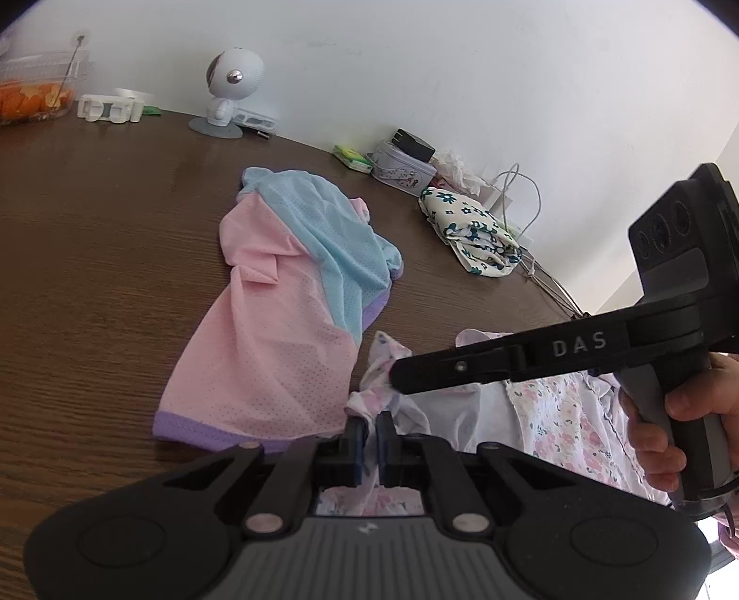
Say the depth of point (551, 427). (in inches) Digits only.
11.3

In this picture, how far from the camera is point (181, 396)? (in inches) Digits only.
5.4

Out of point (593, 325) and point (114, 153), which is closer in?
point (593, 325)

How far is point (221, 219) from me, looking through this camera? (in inches) Digits only.
11.1

From this vantage point, how far off is point (275, 187)? (in inches) Digits only.
11.7

Judging from the image, how far is point (593, 325) from point (551, 427)? (in inches) Digits only.
9.0

I want to know how far point (182, 433) is from the camera. (in inches) Digits only.
4.9

